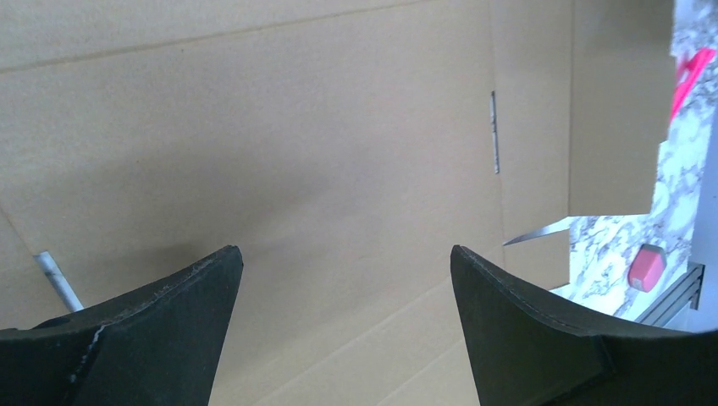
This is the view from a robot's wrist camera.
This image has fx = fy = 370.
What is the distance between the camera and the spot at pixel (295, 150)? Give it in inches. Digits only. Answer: 7.2
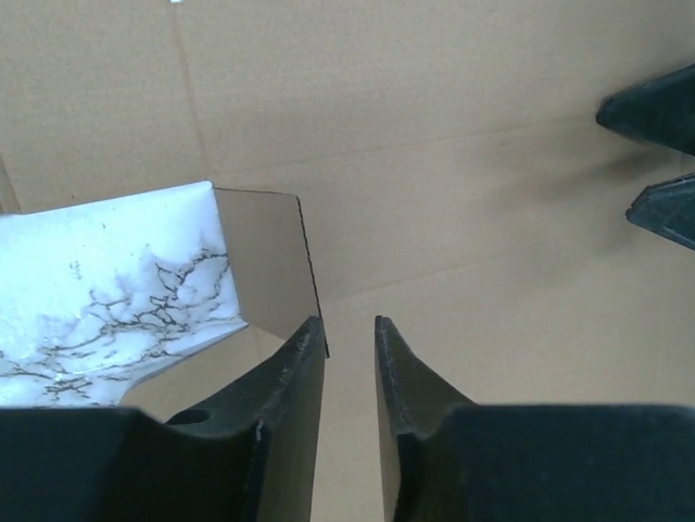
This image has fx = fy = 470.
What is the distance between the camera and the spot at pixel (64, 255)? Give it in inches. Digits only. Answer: 6.7
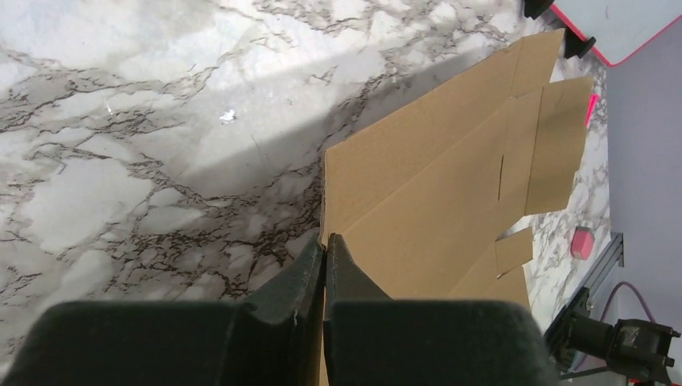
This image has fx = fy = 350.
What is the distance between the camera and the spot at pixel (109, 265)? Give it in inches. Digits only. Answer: 7.5
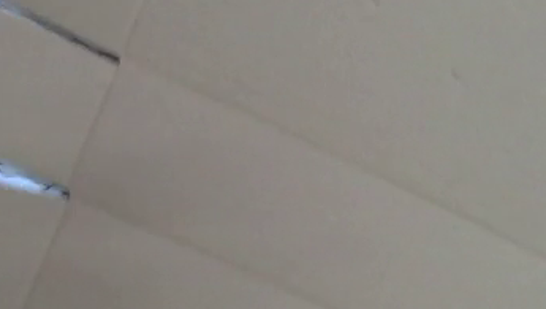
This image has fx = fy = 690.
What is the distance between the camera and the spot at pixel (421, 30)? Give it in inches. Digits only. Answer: 12.6
